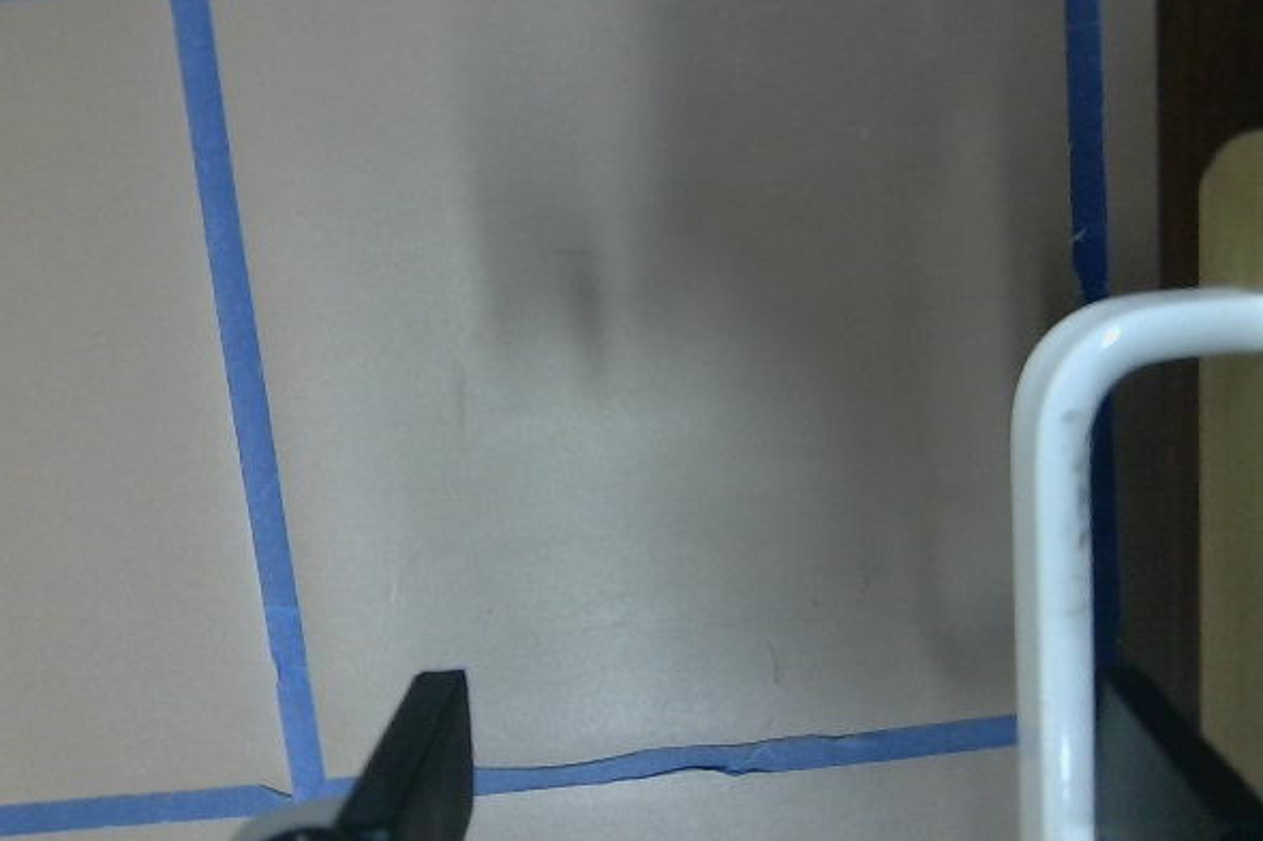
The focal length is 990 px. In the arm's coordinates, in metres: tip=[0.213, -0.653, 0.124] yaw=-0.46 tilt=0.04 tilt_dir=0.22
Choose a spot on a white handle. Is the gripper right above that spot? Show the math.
White handle: at (1062, 566)
Going straight down, the gripper lands at: (723, 491)
Error right in the image ≈ 0.053 m
Error up in the image ≈ 0.015 m, after correcting for the viewing angle (in raw pixels, the point is below the landing spot)
Image right, in the arm's axes = (cos(yaw), sin(yaw)) = (cos(-0.46), sin(-0.46)) = (0.896, -0.444)
Image up, in the arm's axes = (-sin(yaw), cos(yaw)) = (0.444, 0.896)
Move = error right × image right + error up × image up = 0.053 × (0.896, -0.444) + 0.015 × (0.444, 0.896) = (0.054, -0.010) m
New position = tip + move = (0.213, -0.653) + (0.054, -0.010) = (0.267, -0.663) m
Length of the move = √(0.054² + (-0.010)²) = 0.055 m
Lined up (within 0.02 m)? 0.055 ≥ 0.02, so no
